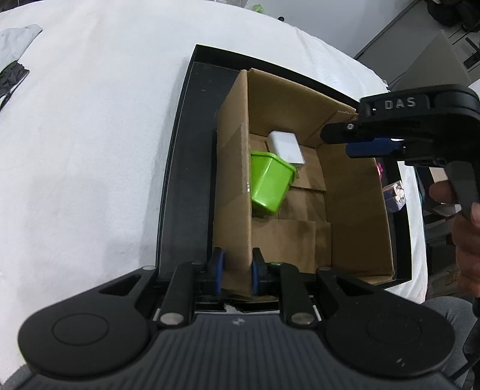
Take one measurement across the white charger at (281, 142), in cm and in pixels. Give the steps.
Actual span ≈ 4.9 cm
Edges: (268, 134), (302, 155)
Apparent span = √((302 - 268)² + (155 - 134)²) = 40 px
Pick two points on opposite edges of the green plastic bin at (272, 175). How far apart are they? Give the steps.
Actual span ≈ 5.9 cm
Edges: (273, 153), (273, 213)
Apparent span = 213 - 153 = 60 px
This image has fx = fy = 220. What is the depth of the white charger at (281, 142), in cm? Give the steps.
Distance = focal length · actual span / apparent span = 220 · 4.9 / 40 = 26.9 cm
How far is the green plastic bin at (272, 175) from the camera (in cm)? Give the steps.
Distance = focal length · actual span / apparent span = 220 · 5.9 / 60 = 21.6 cm
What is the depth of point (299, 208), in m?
0.271
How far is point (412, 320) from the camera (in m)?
0.047
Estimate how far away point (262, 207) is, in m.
0.208
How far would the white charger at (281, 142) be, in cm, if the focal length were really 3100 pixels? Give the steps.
Distance = focal length · actual span / apparent span = 3100 · 4.9 / 40 = 379.8 cm
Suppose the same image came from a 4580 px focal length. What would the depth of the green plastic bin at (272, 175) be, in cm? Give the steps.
Distance = focal length · actual span / apparent span = 4580 · 5.9 / 60 = 450.4 cm
